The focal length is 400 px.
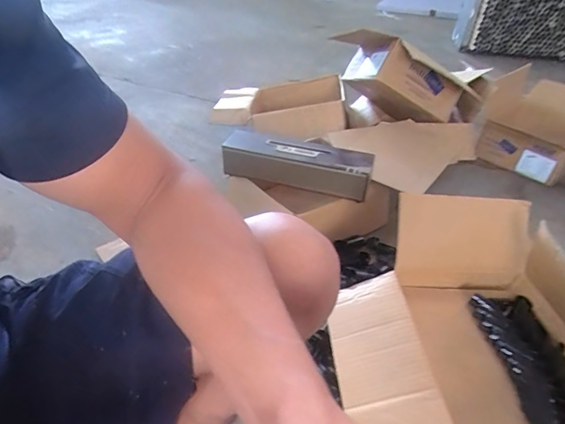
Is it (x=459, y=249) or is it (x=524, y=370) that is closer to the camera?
(x=524, y=370)

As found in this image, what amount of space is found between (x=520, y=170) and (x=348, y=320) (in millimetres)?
1091

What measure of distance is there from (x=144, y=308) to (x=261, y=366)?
183mm

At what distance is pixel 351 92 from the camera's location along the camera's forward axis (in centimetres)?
160.6

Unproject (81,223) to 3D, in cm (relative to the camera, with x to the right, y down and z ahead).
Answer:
(-54.5, 3.2, 108.8)

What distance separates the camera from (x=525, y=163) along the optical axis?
4.547 ft

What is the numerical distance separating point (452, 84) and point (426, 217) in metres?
0.836

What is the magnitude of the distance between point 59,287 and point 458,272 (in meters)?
0.669

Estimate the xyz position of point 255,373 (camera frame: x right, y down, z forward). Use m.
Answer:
(-0.015, 0.091, 0.227)

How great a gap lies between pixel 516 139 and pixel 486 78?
376 millimetres

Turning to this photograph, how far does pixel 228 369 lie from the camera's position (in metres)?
0.240

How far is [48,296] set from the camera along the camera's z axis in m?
0.408

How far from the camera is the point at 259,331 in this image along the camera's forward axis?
0.788ft

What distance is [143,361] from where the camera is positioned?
1.190 ft

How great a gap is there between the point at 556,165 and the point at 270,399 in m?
1.462

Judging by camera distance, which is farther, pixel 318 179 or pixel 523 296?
pixel 318 179

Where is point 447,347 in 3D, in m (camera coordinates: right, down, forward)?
(0.279, 0.229, 0.681)

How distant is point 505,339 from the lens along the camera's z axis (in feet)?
2.219

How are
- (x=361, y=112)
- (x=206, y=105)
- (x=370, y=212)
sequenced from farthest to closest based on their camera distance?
(x=206, y=105), (x=361, y=112), (x=370, y=212)

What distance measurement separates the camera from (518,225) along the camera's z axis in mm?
765

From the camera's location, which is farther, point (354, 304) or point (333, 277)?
point (354, 304)

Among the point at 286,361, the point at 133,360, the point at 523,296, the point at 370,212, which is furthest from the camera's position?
the point at 370,212

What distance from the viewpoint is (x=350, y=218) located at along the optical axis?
1019mm
